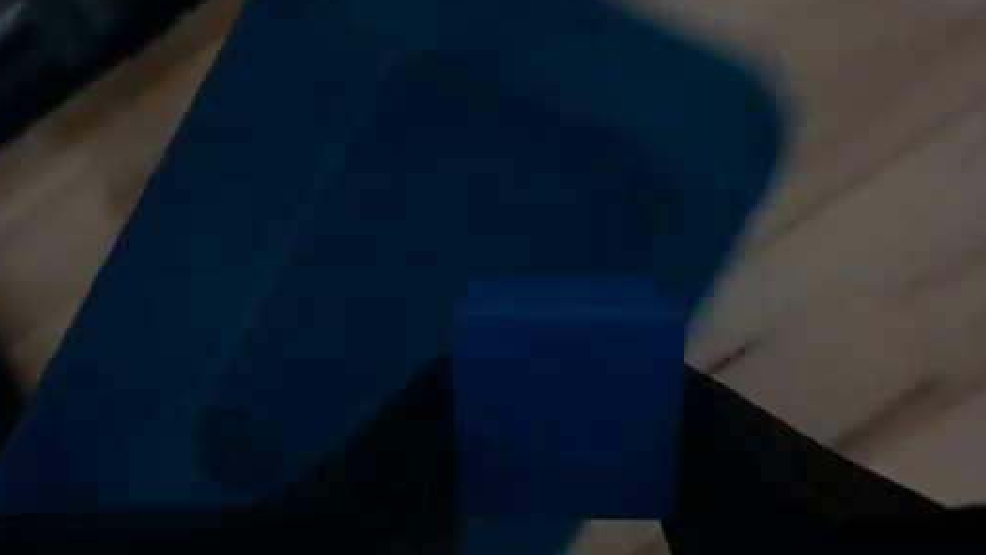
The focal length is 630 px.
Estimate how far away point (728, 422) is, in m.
0.078
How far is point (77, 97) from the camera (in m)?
0.219
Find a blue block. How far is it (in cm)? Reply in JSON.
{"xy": [567, 411], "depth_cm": 8.5}
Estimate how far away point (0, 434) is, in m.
0.201
